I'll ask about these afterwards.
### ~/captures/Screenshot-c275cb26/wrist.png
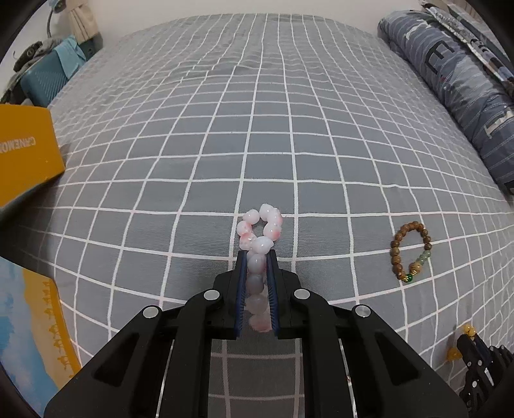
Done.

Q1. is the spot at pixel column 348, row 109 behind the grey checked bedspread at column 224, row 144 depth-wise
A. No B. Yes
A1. B.

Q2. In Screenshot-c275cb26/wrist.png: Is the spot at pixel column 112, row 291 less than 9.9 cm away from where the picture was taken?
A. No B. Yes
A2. A.

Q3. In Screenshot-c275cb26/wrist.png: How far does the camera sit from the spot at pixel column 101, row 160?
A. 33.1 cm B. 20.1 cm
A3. B.

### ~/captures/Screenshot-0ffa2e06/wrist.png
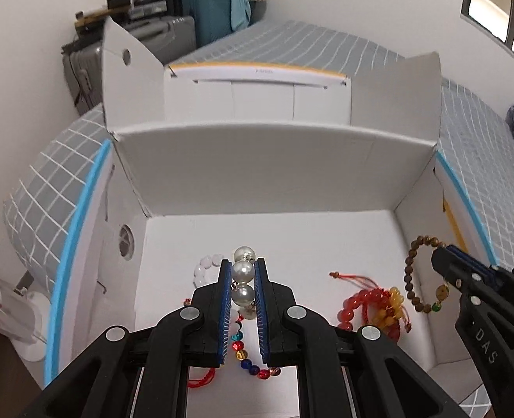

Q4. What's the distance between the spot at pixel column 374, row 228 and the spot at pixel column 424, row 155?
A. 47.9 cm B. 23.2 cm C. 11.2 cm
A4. C.

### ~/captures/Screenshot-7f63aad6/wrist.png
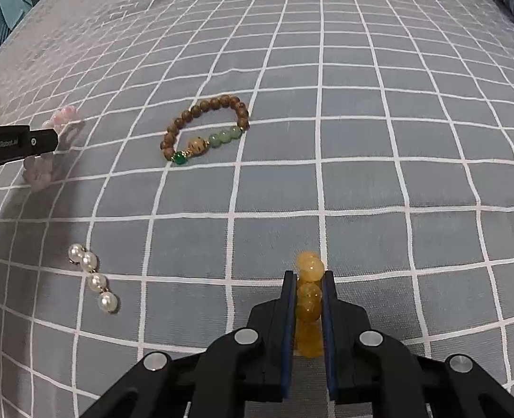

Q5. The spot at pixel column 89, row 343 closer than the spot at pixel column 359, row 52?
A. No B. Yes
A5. B.

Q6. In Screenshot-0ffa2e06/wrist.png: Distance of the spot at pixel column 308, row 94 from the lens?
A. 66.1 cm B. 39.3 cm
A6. B.

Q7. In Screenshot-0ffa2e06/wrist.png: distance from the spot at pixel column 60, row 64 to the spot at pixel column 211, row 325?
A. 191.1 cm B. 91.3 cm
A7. B.

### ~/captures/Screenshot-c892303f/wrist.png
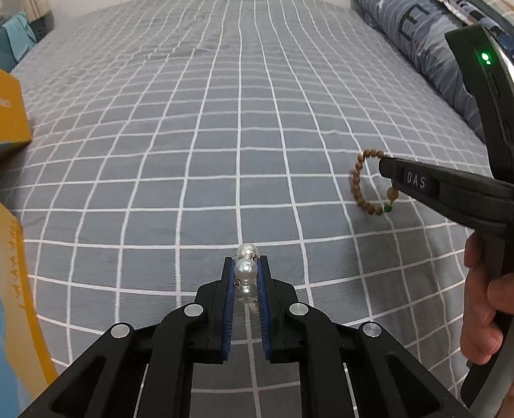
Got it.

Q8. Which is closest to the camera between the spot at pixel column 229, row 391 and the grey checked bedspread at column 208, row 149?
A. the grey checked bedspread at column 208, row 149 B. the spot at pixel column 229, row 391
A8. B.

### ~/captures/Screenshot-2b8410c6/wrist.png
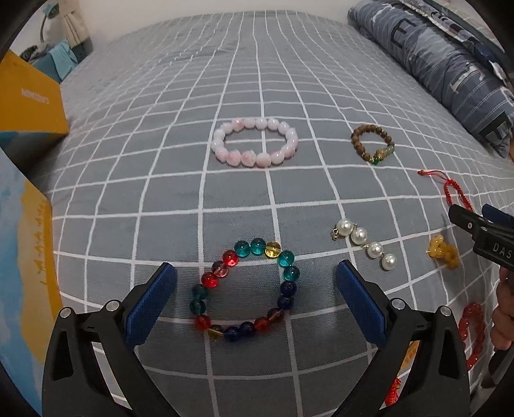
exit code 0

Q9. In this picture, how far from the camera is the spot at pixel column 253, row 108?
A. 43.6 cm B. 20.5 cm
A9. B.

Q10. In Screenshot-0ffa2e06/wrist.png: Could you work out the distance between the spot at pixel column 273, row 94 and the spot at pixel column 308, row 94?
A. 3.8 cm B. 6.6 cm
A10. B.

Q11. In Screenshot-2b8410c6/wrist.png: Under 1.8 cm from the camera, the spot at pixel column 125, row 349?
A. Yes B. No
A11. B.

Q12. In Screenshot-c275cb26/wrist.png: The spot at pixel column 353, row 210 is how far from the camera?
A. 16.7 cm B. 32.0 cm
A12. A.

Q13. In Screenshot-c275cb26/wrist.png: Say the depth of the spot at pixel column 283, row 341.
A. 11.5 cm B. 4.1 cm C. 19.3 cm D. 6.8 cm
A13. A.

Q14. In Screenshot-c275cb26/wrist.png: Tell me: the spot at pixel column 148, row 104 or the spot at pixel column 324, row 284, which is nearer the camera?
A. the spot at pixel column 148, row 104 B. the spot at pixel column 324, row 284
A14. B.

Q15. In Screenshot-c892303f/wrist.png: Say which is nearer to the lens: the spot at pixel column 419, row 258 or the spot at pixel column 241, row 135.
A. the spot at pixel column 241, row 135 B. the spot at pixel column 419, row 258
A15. B.

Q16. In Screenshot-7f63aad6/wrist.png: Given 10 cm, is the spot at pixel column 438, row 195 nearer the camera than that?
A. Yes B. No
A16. B.

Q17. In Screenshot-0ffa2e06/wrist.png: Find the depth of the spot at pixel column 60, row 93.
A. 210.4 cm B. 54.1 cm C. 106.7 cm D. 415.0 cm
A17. B.

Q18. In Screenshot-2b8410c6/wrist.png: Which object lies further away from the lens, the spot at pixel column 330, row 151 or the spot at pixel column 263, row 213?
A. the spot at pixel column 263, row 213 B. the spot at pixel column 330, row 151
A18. B.

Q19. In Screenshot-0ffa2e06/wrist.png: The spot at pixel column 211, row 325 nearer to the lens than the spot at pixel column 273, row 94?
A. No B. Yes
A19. B.

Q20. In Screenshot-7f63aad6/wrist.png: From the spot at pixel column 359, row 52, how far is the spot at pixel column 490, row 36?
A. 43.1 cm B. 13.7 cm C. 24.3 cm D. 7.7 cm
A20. C.

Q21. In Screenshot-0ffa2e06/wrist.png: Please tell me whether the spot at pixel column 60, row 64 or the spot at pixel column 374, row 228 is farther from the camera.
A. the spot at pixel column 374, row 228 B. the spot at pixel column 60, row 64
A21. B.

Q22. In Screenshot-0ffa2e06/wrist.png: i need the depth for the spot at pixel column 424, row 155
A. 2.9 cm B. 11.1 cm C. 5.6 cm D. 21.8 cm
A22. D.

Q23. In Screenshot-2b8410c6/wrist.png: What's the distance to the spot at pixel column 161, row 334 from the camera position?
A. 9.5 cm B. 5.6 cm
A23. A.

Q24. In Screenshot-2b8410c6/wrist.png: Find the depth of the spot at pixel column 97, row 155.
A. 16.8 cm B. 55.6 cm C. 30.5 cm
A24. A.

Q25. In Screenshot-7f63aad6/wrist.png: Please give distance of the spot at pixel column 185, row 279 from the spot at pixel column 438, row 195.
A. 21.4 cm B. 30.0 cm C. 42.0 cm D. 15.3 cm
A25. D.

